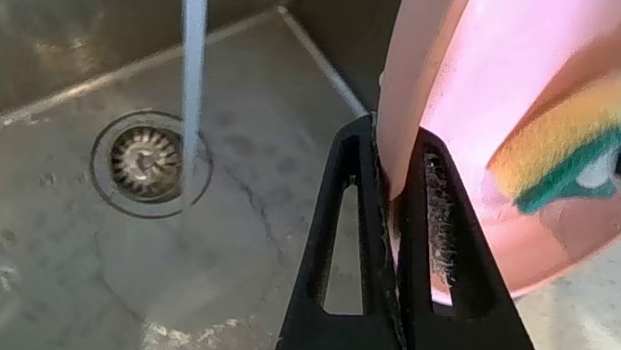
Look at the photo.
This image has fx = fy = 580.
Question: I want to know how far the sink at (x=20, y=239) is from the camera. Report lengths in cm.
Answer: About 49.9 centimetres.

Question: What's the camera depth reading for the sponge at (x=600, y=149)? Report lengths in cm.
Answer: About 17.7 centimetres.

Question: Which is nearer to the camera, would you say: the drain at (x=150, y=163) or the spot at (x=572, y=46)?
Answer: The spot at (x=572, y=46).

